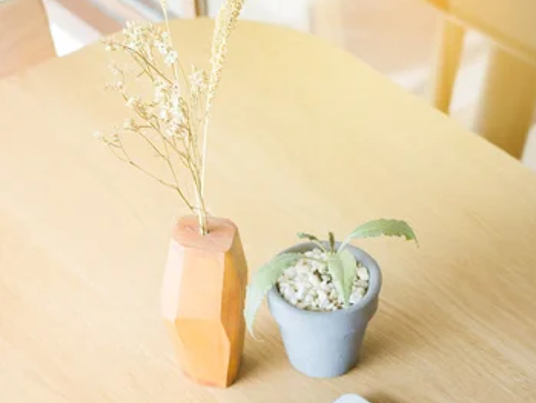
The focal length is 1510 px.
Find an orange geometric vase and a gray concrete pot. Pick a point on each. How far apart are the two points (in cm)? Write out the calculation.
Orange geometric vase: at (206, 299), depth ≈ 86.1 cm
Gray concrete pot: at (326, 326), depth ≈ 87.1 cm
Difference across the image ≈ 7.0 cm
Depth difference = 87.1 - 86.1 = 1.0 cm
Straight-line distance = √(difference across the image² + depth difference²) = √(7.0² + 1.0²) = 7.1 cm
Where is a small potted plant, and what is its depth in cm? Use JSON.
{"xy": [323, 297], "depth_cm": 86.9}
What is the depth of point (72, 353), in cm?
93.9
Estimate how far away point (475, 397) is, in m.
0.919
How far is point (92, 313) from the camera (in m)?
0.962
